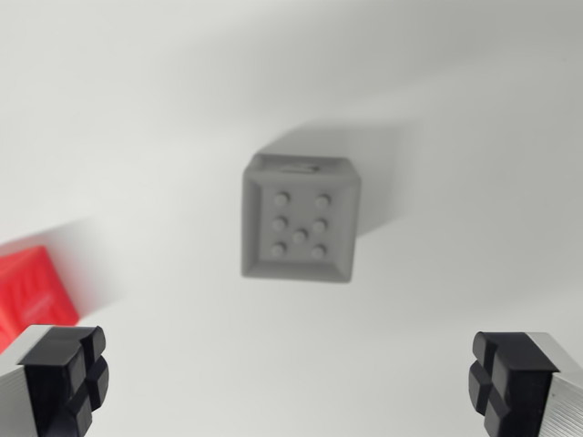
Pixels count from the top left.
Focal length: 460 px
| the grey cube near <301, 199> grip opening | 5 centimetres |
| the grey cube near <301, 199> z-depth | 22 centimetres |
